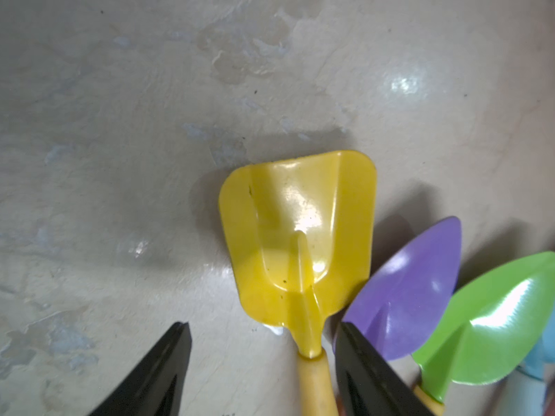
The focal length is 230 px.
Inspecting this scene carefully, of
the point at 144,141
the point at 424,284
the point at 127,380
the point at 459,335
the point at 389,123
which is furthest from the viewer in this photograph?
the point at 459,335

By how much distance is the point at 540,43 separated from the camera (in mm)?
128

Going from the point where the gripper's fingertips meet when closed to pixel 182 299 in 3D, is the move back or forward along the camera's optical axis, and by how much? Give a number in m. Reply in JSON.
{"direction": "forward", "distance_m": 0.021}

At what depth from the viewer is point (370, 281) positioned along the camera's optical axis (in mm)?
125

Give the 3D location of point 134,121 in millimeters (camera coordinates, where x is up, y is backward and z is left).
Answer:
(34, -93, 60)

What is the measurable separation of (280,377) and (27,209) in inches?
6.07

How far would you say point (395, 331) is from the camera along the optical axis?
15.4 centimetres

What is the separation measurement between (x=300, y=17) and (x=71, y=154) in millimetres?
109

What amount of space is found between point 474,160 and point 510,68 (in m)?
0.05

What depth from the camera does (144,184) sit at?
10.0 cm

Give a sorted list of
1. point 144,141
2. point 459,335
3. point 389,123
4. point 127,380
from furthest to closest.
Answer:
point 459,335
point 389,123
point 144,141
point 127,380

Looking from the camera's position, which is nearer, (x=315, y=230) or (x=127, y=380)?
(x=127, y=380)

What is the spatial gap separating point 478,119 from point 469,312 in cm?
11.2

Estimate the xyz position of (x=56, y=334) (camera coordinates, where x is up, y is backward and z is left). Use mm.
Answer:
(-58, -109, 108)

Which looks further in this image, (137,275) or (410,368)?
(410,368)

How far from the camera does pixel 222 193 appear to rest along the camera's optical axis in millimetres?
96

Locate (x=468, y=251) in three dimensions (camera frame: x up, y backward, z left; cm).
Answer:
(-2.6, -15.6, -12.0)

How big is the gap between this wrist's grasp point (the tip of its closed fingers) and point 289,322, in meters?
0.04

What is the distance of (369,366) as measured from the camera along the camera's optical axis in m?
0.08

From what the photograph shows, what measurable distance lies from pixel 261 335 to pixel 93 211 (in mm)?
104

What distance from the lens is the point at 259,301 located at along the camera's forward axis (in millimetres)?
120

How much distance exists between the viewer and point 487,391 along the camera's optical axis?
0.647ft

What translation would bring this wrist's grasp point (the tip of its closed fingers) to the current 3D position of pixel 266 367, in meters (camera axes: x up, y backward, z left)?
(-0.042, -0.046, 0.001)

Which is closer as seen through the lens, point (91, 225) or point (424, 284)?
point (91, 225)

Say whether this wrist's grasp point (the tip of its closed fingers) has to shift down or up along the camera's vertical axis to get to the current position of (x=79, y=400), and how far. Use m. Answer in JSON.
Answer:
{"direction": "down", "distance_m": 0.049}

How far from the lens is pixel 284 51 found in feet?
0.32

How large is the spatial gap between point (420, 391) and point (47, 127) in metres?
0.26
